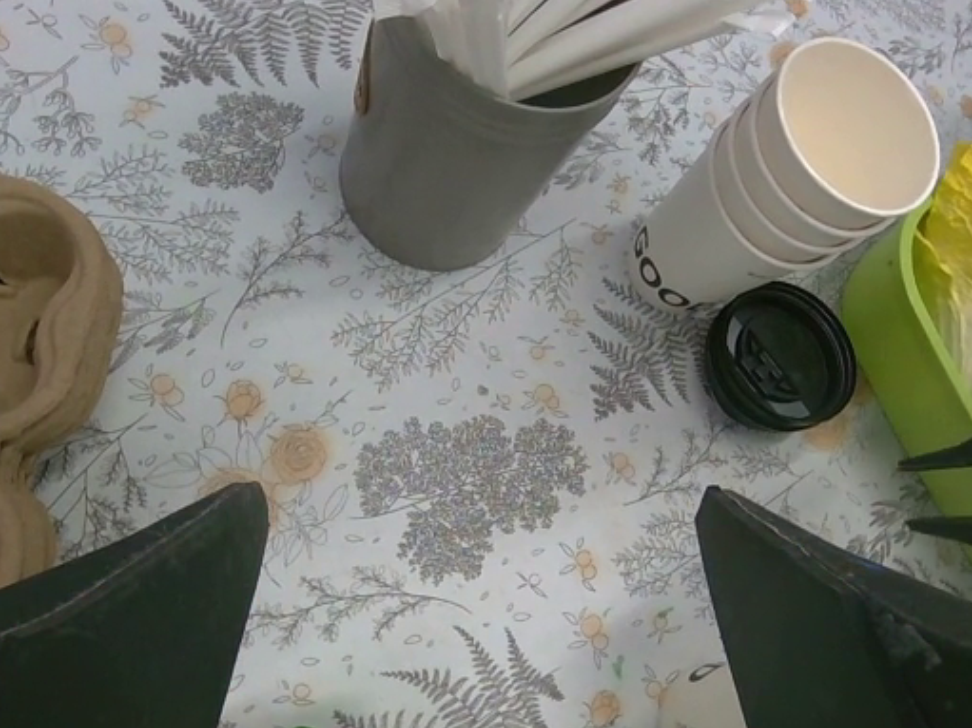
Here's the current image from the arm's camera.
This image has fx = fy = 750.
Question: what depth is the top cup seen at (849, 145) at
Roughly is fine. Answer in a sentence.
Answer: That's 34 cm.

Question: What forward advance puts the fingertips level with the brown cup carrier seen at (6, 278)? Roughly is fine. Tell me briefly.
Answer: Around 16 cm forward.

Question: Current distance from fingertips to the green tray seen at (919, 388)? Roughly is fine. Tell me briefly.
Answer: About 40 cm straight-line.

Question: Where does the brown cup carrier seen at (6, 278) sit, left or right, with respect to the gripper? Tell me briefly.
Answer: Should be left.

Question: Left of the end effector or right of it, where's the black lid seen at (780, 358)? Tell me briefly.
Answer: Hmm, right.

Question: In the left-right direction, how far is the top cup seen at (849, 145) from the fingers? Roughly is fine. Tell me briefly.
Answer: Approximately 17 cm to the right.

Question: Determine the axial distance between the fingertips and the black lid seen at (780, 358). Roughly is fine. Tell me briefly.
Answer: Roughly 24 cm ahead of the tips.

